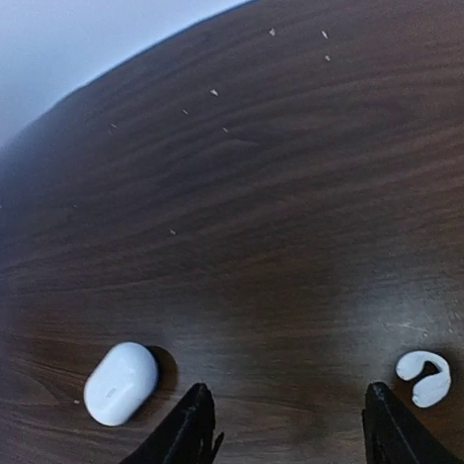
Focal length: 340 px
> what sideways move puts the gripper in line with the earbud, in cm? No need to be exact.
right by 7
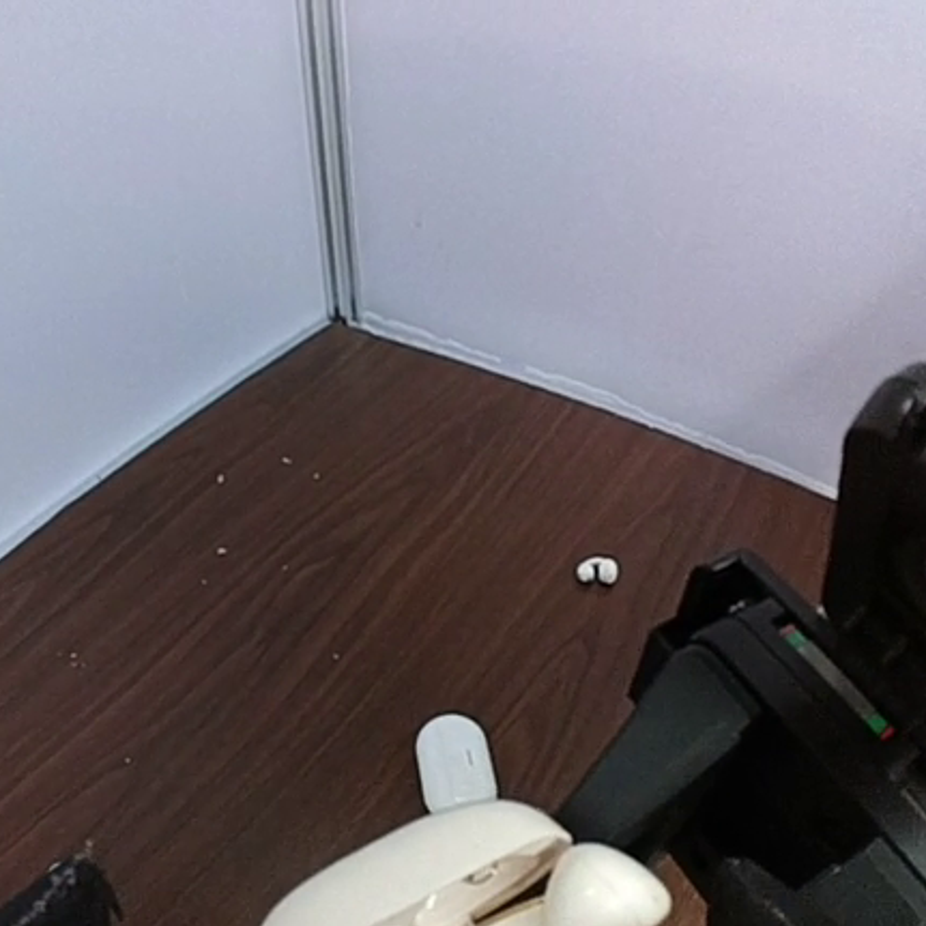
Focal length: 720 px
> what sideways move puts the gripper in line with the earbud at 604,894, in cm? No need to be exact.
right by 3
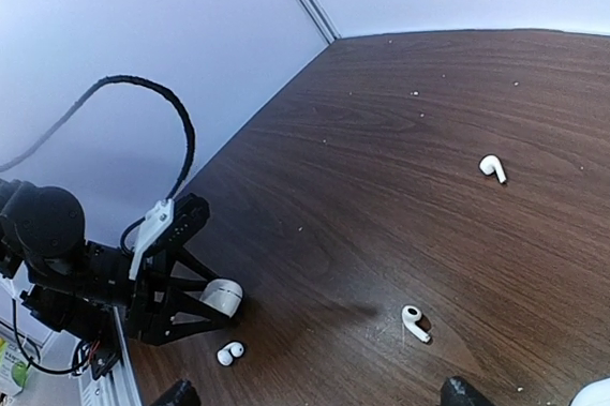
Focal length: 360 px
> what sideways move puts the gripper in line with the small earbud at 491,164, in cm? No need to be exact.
right by 16
